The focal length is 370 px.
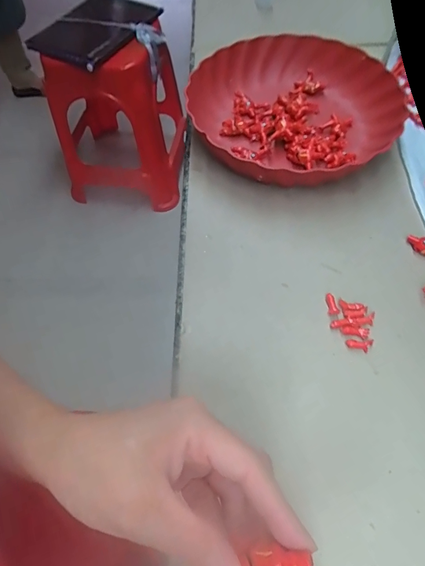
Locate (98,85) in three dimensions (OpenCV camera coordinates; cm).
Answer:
(-29.4, -50.7, 96.2)

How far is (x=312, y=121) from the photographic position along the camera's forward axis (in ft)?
1.527

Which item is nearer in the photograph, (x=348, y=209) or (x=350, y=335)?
(x=350, y=335)

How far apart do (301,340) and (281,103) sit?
288 mm

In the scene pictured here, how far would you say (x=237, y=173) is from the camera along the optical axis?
414mm

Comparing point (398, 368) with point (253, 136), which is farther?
point (253, 136)

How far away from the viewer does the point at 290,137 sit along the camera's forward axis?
42.3 cm

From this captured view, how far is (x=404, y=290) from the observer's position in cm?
35.0

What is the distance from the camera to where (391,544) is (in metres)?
0.256

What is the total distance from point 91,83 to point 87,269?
33.11 inches

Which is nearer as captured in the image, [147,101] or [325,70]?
[325,70]

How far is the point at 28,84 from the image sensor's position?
170.2 centimetres

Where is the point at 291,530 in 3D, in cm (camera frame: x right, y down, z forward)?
(3.5, 10.8, 16.3)

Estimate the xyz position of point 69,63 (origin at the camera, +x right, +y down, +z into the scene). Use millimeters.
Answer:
(-348, -533, 908)

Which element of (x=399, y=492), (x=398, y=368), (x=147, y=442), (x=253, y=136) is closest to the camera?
(x=147, y=442)

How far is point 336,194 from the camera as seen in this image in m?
0.412

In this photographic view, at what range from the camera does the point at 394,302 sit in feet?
1.127

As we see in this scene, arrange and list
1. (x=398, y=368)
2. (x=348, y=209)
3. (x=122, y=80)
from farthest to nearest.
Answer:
1. (x=122, y=80)
2. (x=348, y=209)
3. (x=398, y=368)

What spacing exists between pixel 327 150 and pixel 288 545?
38.5 cm

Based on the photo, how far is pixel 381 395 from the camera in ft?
1.002

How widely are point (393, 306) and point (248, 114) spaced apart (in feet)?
0.931

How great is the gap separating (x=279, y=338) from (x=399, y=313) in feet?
0.368

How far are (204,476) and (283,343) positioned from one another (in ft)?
0.491
